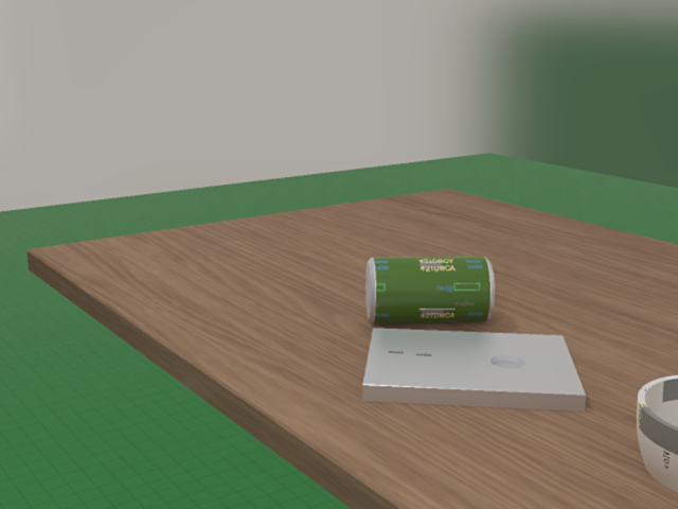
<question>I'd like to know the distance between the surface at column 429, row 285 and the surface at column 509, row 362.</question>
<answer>12.6 centimetres</answer>
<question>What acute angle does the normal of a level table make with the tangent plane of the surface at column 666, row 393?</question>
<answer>3 deg</answer>
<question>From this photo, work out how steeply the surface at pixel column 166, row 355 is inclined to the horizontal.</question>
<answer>89 deg</answer>
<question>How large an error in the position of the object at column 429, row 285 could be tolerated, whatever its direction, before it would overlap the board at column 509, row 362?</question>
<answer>2.9 centimetres</answer>
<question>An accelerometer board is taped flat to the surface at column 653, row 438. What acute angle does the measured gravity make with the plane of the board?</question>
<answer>5 deg</answer>
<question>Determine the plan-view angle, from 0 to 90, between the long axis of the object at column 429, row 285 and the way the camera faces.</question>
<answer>87 deg</answer>
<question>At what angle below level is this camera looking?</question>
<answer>15 deg</answer>
